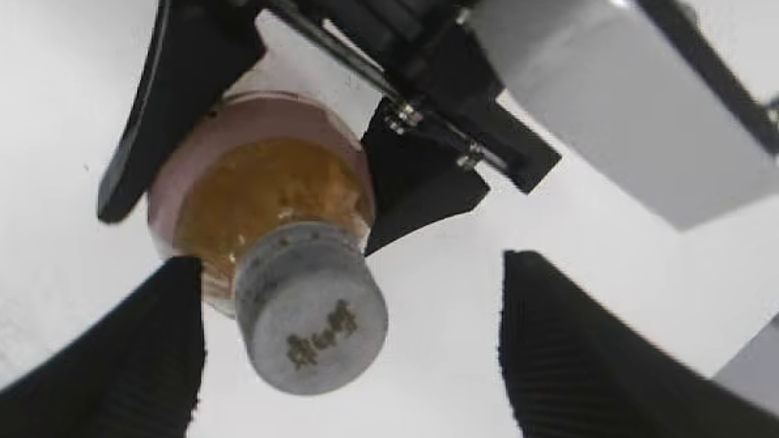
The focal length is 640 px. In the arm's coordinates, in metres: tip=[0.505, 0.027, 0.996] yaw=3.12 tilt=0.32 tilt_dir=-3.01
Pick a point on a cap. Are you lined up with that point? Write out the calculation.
Cap: pixel (311, 306)
Where the gripper would land: (337, 271)
Gap right in the image ≈ -0.006 m
Gap up in the image ≈ -0.005 m
Image right, in the arm's axes = (cos(yaw), sin(yaw)) = (cos(3.12), sin(3.12)) = (-1.000, 0.022)
Image up, in the arm's axes = (-sin(yaw), cos(yaw)) = (-0.022, -1.000)
Move = gap right * image right + gap up * image up = -0.006 * (-1.000, 0.022) + (-0.005) * (-0.022, -1.000) = (0.006, 0.005) m
New position = tip + move = (0.505, 0.027) + (0.006, 0.005) = (0.511, 0.032) m
Distance to move = sqrt(0.006^2 + 0.005^2) = 0.008 m
Lined up (within 0.02 m)? 0.008 < 0.02, so yes
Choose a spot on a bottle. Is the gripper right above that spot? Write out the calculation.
Bottle: pixel (269, 188)
Where the gripper would land: (337, 271)
Gap right in the image ≈ -0.006 m
Gap up in the image ≈ 0.005 m
Image right, in the arm's axes = (cos(yaw), sin(yaw)) = (cos(3.12), sin(3.12)) = (-1.000, 0.022)
Image up, in the arm's axes = (-sin(yaw), cos(yaw)) = (-0.022, -1.000)
Move = gap right * image right + gap up * image up = -0.006 * (-1.000, 0.022) + 0.005 * (-0.022, -1.000) = (0.006, -0.005) m
New position = tip + move = (0.505, 0.027) + (0.006, -0.005) = (0.511, 0.022) m
Distance to move = sqrt(0.006^2 + (-0.005)^2) = 0.008 m
Lined up (within 0.02 m)? 0.008 < 0.02, so yes
